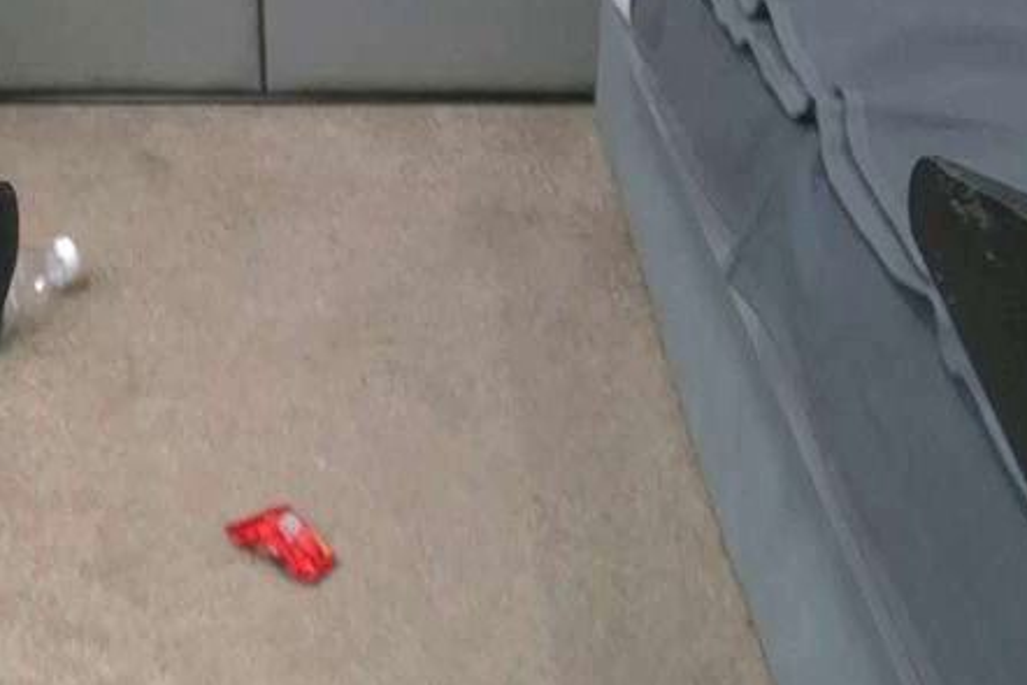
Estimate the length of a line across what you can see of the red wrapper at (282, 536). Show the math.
Physical span: about 7.1 cm
Opposite edges: (248, 517), (333, 566)
Apparent span = sqrt((333 - 248)^2 + (566 - 517)^2) = 98 px
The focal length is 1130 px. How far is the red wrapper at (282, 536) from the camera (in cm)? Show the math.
Depth = focal length * physical span / apparent span = 1130 * 7.1 / 98 = 81.9 cm
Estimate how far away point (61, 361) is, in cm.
97.0
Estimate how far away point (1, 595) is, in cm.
77.4
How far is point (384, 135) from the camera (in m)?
1.283
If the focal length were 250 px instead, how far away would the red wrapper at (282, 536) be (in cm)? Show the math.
Depth = focal length * physical span / apparent span = 250 * 7.1 / 98 = 18.1 cm
